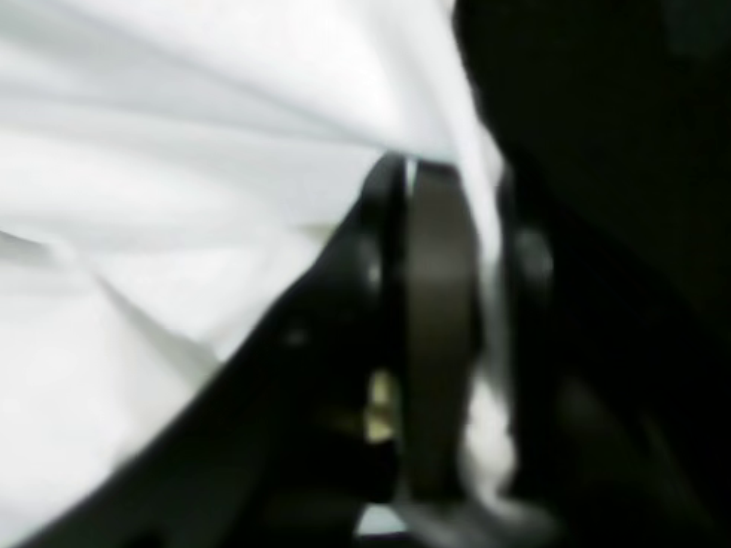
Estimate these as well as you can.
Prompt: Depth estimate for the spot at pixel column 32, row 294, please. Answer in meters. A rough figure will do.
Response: Depth: 0.15 meters.

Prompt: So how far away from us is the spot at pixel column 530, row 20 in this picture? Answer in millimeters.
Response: Depth: 147 millimeters.

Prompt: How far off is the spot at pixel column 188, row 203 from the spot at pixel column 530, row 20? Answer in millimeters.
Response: About 70 millimeters, straight-line.

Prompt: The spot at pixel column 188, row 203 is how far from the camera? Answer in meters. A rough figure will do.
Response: It's roughly 0.14 meters from the lens.

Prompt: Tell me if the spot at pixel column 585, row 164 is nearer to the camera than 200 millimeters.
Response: Yes

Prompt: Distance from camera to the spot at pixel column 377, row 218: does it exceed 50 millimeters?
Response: Yes

